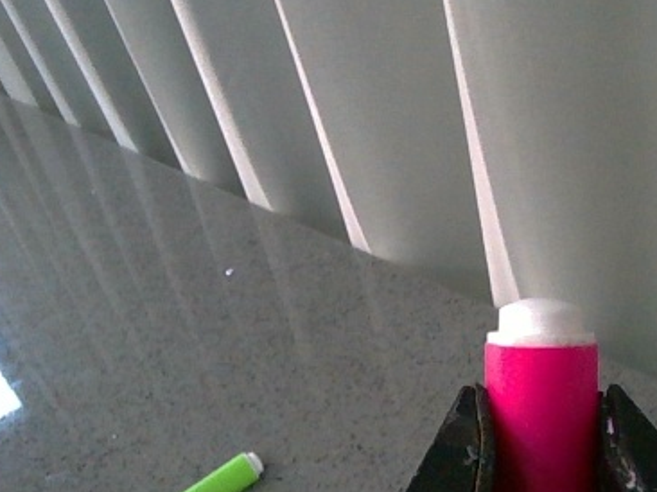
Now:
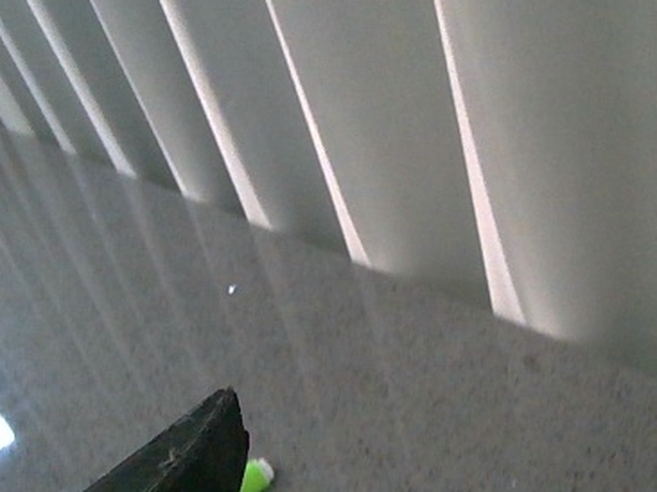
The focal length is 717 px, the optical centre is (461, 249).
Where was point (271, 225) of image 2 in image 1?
[271, 206]
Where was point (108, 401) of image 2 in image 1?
[100, 383]
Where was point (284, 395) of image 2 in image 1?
[277, 384]
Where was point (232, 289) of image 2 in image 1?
[229, 272]
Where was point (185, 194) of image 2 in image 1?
[186, 172]
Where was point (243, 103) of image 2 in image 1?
[244, 81]
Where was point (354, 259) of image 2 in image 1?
[354, 245]
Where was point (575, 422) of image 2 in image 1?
hidden
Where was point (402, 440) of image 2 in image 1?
[396, 436]
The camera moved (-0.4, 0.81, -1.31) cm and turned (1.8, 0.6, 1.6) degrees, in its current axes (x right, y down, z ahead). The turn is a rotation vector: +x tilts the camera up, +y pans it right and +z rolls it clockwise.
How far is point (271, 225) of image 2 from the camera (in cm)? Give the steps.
In image 1: (271, 206)
Lens distortion: small
Without the rotation = (271, 206) rotated by (-1.8, -0.6, -1.6) degrees = (262, 234)
Parallax in x = 262 - 271 = -9 px, too small to triangulate
Depth by eye ≈ 63.2 cm
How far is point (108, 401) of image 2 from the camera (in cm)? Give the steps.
In image 1: (100, 383)
Lens distortion: small
Without the rotation = (100, 383) rotated by (-1.8, -0.6, -1.6) degrees = (92, 418)
Parallax in y = 418 - 401 = 17 px
Pixels from centre = 418 - 249 = 169 px
Depth = (focal length × move down - pixels from centre × move ahead) / parallax = (717 × 0.81 - 169 × (-1.31)) / 17 = (580.77 - (-221.39)) / 17 = 802.16 / 17 = 47.2 cm
